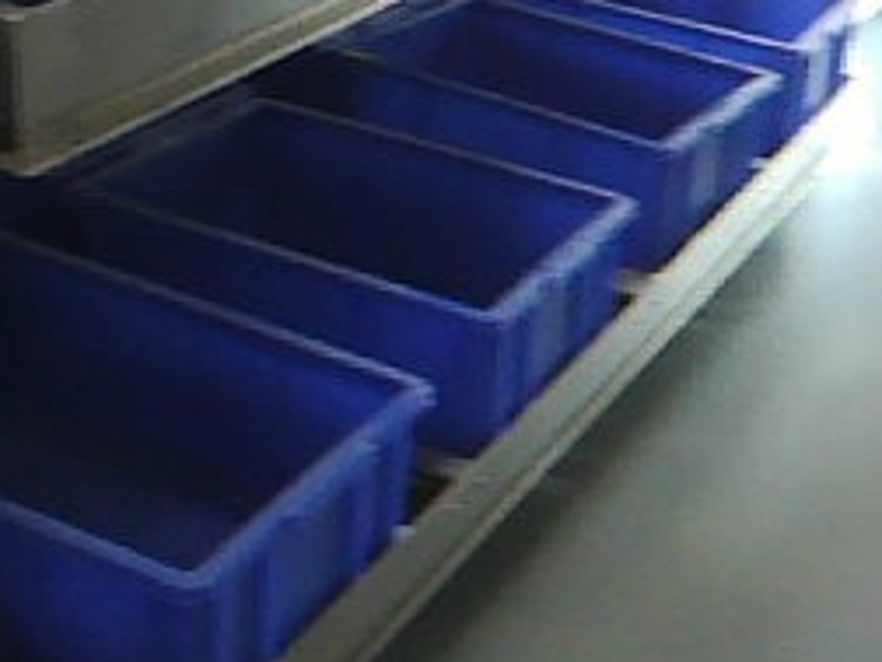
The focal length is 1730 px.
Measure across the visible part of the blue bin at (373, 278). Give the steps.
Physical span ≈ 53.1 cm
Edge pixels: (86, 199), (588, 338)
Span in the image = √((588 − 86)² + (338 − 199)²) = 521 px
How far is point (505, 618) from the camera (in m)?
1.87
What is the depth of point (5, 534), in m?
1.28
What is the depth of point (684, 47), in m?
2.45
